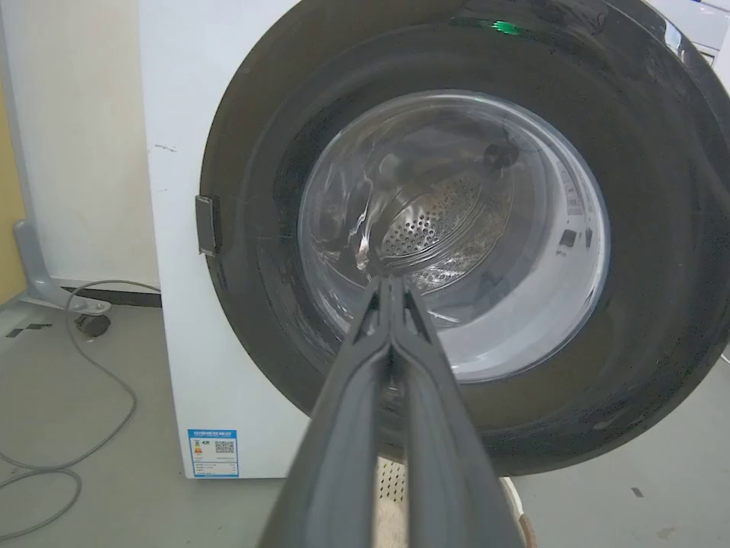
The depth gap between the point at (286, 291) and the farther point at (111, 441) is 25.0 cm.
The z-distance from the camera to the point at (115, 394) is 80.3 cm.
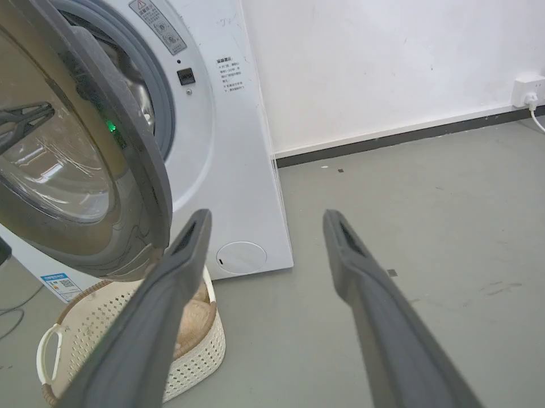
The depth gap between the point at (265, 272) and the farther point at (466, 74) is 22.2 cm.
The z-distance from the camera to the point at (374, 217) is 79.3 cm.
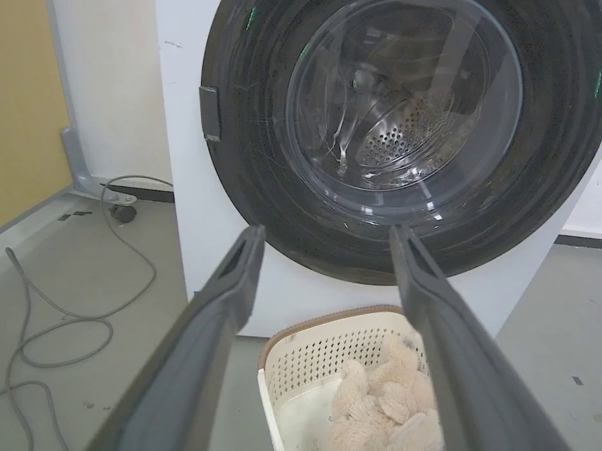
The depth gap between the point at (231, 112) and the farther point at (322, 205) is 9.8 cm.
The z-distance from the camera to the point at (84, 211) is 106.4 cm.
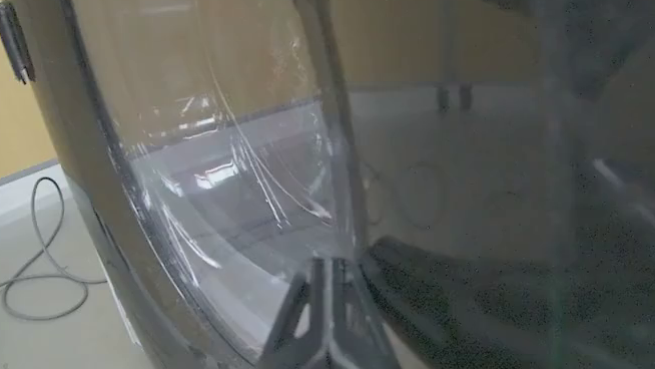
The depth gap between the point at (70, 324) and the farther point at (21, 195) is 29.1 cm.
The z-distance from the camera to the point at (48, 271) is 87.7 cm.
